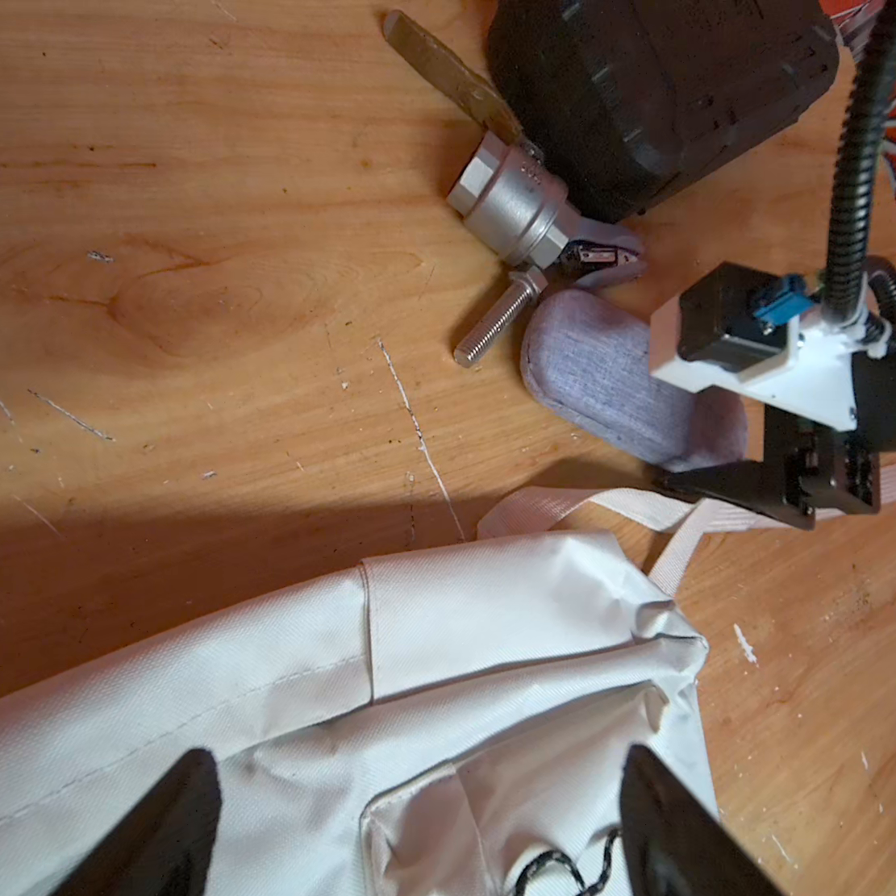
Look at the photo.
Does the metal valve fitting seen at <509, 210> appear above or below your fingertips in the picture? The metal valve fitting seen at <509, 210> appears above the fingertips in the picture.
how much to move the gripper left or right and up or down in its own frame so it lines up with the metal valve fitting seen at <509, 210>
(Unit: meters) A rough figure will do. It's 0.05 meters right and 0.07 meters up.
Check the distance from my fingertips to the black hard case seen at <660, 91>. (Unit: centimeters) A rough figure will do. I estimate 33 centimeters.
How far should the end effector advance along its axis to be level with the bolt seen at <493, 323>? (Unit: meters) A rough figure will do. 0.23 meters.
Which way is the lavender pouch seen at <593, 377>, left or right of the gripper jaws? Confirmed: right.
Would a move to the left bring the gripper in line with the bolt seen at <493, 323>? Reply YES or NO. NO
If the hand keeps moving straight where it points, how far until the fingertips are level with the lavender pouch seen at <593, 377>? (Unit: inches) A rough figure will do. 8 inches.
